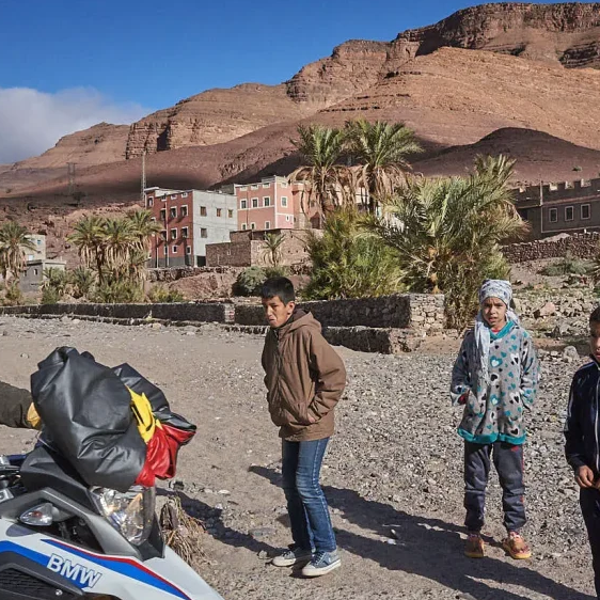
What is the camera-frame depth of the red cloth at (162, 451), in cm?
192.6
